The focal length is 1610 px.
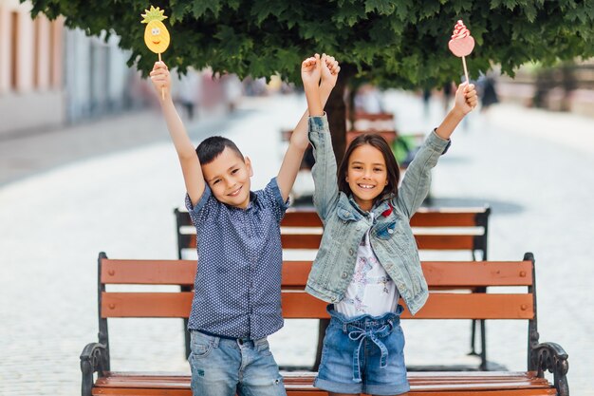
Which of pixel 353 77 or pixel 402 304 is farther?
pixel 353 77

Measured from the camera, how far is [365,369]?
18.4 feet

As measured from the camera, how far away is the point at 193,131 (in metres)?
46.2

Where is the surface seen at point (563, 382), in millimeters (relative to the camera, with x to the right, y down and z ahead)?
(1041, 720, 6286)

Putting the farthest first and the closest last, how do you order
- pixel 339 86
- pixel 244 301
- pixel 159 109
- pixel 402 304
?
pixel 159 109, pixel 339 86, pixel 402 304, pixel 244 301

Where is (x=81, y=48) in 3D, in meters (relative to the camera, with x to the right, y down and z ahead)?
(-7.36, -5.08, 54.79)

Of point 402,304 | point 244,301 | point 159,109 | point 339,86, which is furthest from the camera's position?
point 159,109

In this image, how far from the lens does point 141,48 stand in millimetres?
7569

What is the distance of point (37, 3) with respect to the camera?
299 inches

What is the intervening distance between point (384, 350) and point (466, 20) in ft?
5.92

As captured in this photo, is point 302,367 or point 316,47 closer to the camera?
point 316,47

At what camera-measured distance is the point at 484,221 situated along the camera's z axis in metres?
9.08

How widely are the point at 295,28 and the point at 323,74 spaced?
152 centimetres

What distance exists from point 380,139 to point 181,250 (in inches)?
112

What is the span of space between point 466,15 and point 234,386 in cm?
202

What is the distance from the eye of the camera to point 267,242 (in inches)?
225

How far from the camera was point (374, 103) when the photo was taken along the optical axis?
3411 cm

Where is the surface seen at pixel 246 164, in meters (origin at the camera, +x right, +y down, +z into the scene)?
(-0.18, -0.12, 5.85)

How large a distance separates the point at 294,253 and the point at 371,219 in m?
8.96

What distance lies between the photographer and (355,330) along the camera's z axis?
554 centimetres

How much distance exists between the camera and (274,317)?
5725 millimetres

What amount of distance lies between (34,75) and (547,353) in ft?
134

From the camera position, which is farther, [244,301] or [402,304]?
[402,304]
